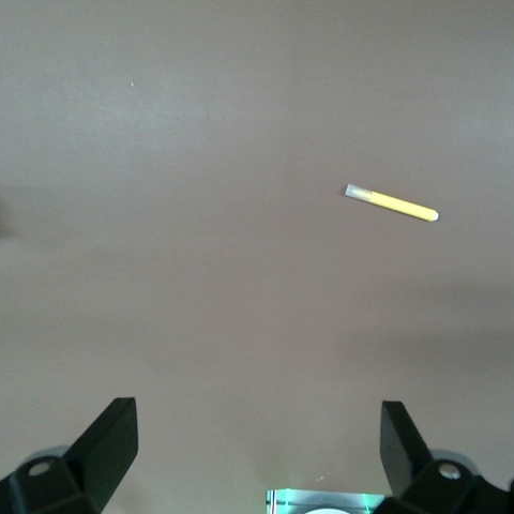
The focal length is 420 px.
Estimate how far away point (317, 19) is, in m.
0.537
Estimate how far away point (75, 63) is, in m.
0.560
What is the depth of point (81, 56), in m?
0.558
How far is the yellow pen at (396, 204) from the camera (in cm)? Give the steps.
Actual size ≈ 13.5 cm
Opposite edges: (346, 189), (438, 217)
Size in pixels = √((438 − 346)² + (217 − 189)²) = 96 px
Distance = focal length × actual size ÷ size in pixels = 420 × 13.5 ÷ 96 = 59.1 cm
